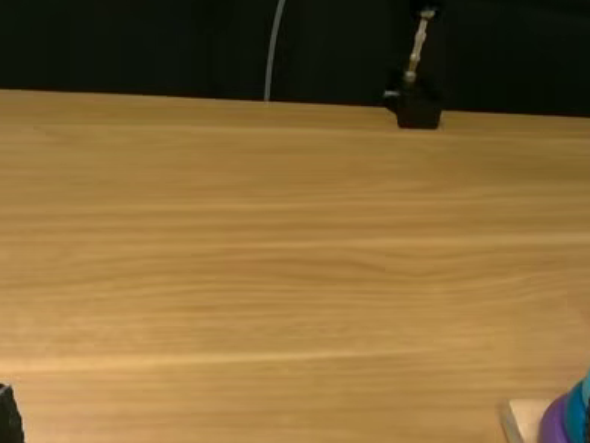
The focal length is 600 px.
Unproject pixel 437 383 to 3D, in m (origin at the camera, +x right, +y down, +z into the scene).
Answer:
(0.088, 0.100, 0.371)

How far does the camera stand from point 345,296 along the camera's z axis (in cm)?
42.0

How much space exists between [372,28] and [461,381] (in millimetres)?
473

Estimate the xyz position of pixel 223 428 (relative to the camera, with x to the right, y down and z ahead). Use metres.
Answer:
(-0.039, 0.112, 0.326)

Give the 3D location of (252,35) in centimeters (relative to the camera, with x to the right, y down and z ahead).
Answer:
(-5.1, -22.1, 69.9)

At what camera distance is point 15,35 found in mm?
650

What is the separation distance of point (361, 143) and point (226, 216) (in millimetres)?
189

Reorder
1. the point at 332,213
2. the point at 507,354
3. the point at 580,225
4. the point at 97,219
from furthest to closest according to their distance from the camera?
the point at 580,225, the point at 332,213, the point at 97,219, the point at 507,354

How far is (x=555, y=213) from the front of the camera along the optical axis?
1.787 feet

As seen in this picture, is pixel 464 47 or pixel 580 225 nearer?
pixel 580 225

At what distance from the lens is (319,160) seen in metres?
0.562

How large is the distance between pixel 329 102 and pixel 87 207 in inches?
15.27

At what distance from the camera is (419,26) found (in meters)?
0.624

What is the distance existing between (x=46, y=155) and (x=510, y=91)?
2.041 feet

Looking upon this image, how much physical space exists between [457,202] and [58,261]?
13.29 inches

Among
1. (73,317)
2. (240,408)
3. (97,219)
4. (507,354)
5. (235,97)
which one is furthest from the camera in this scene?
(235,97)

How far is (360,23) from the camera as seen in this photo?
704 millimetres

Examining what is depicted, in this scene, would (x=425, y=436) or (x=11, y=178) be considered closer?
(x=425, y=436)

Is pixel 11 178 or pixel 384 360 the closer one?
pixel 384 360

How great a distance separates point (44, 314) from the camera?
37.0 centimetres

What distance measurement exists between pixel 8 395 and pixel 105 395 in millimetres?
271

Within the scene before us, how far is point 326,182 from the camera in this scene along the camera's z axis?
0.532m

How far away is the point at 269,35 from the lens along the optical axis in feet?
2.305
